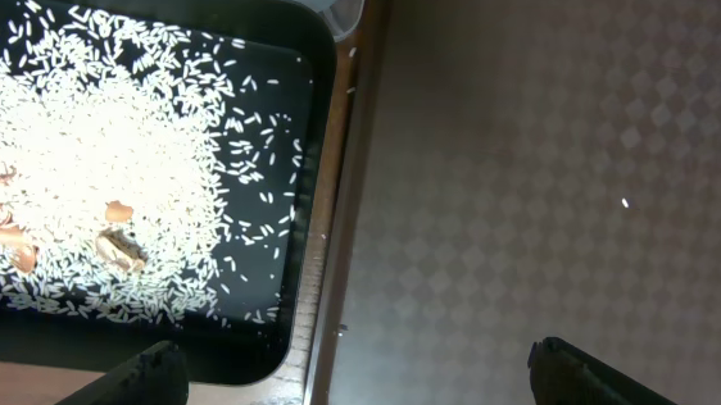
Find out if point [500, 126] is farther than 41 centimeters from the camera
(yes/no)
No
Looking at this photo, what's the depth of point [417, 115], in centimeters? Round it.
25
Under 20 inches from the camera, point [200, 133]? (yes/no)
Yes
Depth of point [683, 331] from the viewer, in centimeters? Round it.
27
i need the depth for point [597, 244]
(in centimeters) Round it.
26
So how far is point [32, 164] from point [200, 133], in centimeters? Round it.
9
